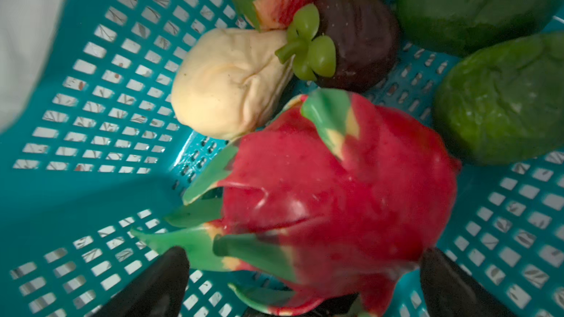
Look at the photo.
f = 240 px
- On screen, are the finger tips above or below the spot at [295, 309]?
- In the image, the finger tips are above the spot at [295, 309].
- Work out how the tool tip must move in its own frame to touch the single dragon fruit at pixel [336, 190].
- That's 1.2 centimetres right, 2.5 centimetres up and 1.1 centimetres forward.
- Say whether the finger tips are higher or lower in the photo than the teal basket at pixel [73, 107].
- In the photo, the finger tips appear lower than the teal basket at pixel [73, 107].
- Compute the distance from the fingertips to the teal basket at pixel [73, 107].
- About 16.9 centimetres straight-line.
